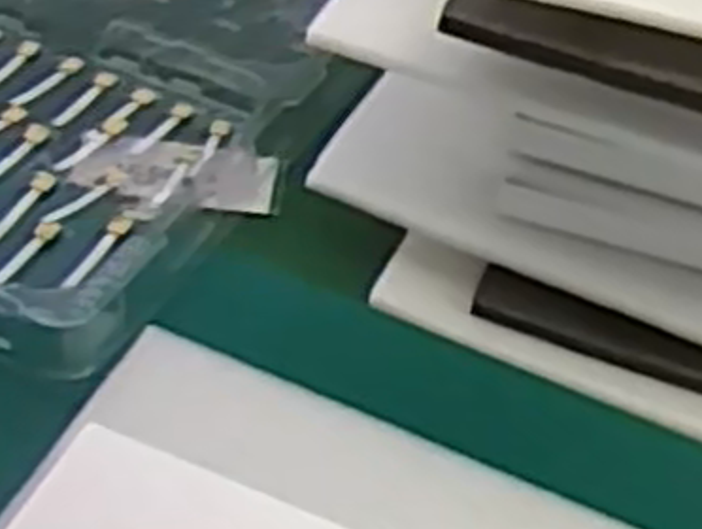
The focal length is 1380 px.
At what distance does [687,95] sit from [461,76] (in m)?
0.096

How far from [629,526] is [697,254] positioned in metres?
0.144

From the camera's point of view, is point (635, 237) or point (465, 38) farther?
point (635, 237)

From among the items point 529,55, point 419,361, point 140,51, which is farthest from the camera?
point 140,51

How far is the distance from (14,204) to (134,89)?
121mm

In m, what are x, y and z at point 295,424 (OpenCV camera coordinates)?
(-0.023, 0.066, 0.578)

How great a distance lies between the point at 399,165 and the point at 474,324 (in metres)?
0.083

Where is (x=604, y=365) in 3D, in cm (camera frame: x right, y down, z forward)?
(11.7, 4.6, 64.7)

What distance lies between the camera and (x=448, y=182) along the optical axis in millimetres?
660

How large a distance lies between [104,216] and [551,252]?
21.8 centimetres

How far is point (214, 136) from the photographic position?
2.429 feet

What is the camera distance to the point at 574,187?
0.651 m

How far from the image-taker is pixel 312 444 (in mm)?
568

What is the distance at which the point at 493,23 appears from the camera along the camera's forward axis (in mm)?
559

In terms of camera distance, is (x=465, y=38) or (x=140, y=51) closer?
(x=465, y=38)

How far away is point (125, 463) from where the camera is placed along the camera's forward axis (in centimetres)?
53.2

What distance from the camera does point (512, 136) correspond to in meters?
0.651

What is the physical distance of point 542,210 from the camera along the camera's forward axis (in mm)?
657

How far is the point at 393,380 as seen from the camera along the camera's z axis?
613 mm

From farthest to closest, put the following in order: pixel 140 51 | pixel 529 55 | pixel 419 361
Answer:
1. pixel 140 51
2. pixel 419 361
3. pixel 529 55

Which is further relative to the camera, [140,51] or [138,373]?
[140,51]

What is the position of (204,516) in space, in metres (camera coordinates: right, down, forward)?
(-0.054, 0.093, 0.517)

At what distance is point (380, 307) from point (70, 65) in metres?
0.248
